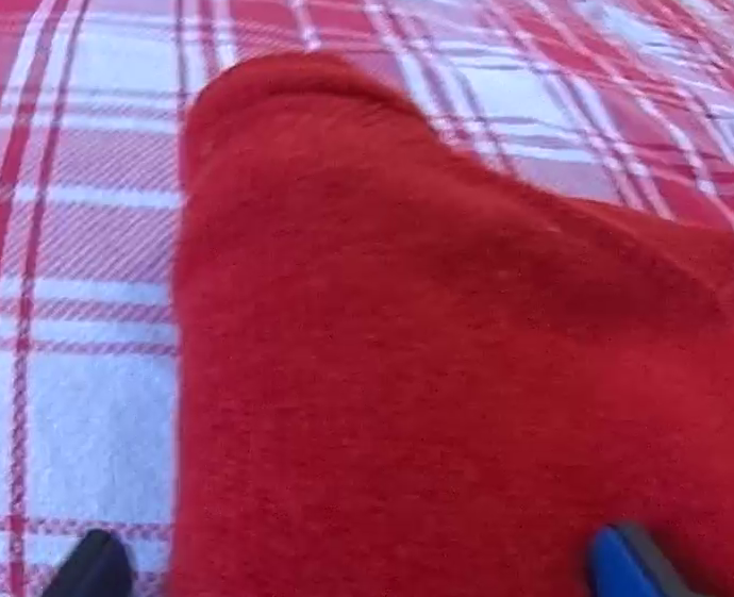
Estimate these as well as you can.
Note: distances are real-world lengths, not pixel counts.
Query: Between the spot at (601,551) and the spot at (256,16), what's the distance?
Result: 11.0 in
Query: closest to cam between the spot at (256,16) and the spot at (247,227)?
Result: the spot at (247,227)
Query: Determine whether the spot at (682,304) is positioned at a distance of less than 3.1 in from the camera.
Result: no
Query: What's the 3D distance the spot at (306,101) to the spot at (247,227)?
Result: 1.8 in
